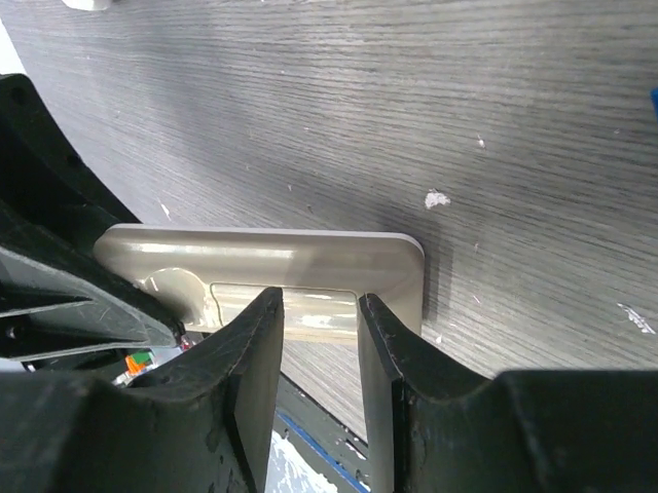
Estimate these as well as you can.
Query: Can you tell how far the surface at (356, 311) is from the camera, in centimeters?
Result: 15.8 cm, roughly.
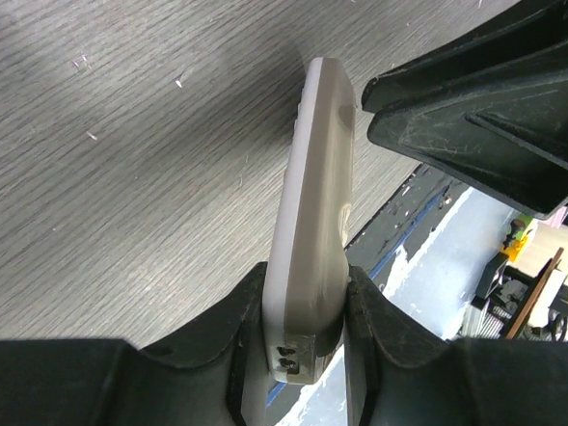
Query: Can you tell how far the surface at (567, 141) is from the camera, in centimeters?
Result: 15.0 cm, roughly.
